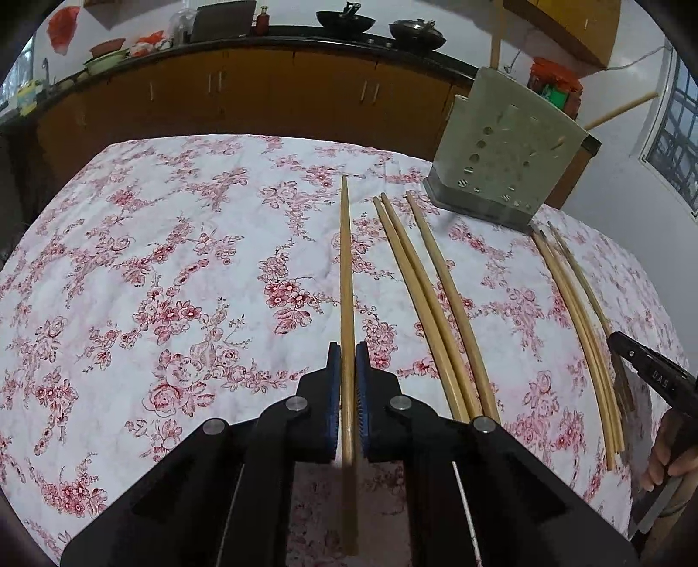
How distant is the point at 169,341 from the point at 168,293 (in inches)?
1.25

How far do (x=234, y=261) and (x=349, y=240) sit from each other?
8.0 centimetres

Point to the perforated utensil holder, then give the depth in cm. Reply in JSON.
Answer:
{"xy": [501, 165], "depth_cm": 20.5}

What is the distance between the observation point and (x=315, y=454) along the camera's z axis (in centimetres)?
6.5

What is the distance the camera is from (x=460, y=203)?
0.242 metres

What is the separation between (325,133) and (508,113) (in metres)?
1.246

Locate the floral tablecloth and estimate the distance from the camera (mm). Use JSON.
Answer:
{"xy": [174, 261], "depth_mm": 147}

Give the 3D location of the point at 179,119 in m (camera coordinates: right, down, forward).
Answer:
(-0.907, -0.886, 1.042)

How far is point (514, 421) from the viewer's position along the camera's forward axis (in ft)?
0.398

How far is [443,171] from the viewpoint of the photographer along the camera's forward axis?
230mm

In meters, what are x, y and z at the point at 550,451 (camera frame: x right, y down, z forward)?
(0.129, 0.107, 0.108)

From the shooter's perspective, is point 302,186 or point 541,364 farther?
point 302,186

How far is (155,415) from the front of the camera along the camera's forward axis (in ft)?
0.299

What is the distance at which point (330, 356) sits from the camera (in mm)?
112

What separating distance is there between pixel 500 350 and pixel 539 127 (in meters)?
0.197

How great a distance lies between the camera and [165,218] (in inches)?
6.66

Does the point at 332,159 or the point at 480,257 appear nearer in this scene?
the point at 480,257

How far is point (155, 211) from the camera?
0.172 meters

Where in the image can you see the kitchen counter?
(261,39)

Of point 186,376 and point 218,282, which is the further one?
point 218,282
